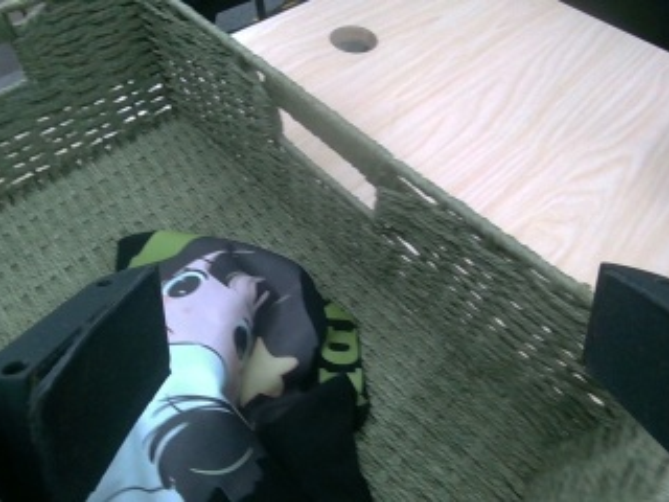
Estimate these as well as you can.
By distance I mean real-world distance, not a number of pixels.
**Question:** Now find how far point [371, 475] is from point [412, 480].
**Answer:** 0.022 m

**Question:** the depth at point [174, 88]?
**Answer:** 0.348 m

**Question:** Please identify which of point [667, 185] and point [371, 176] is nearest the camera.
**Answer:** Point [371, 176]

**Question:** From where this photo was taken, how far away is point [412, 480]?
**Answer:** 0.237 m

